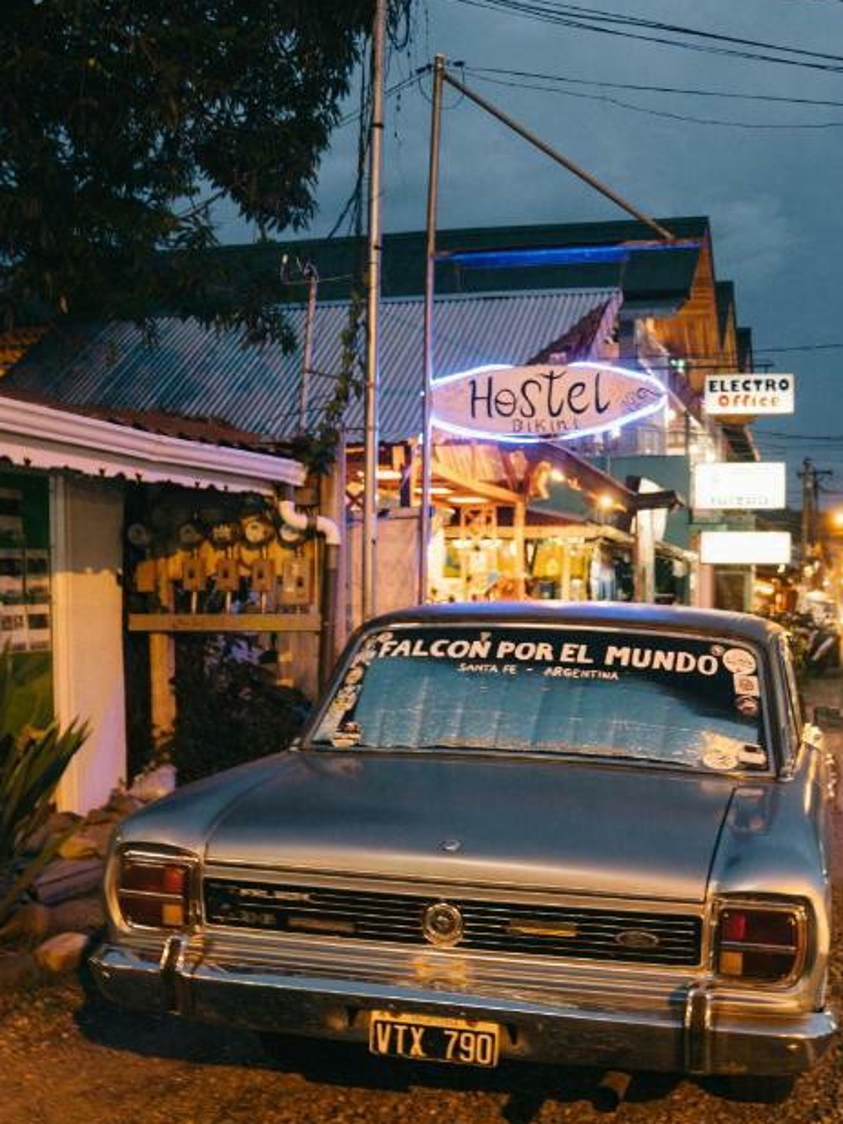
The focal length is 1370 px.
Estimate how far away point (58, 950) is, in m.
5.930
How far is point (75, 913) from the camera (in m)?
6.934
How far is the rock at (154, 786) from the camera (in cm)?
967.6
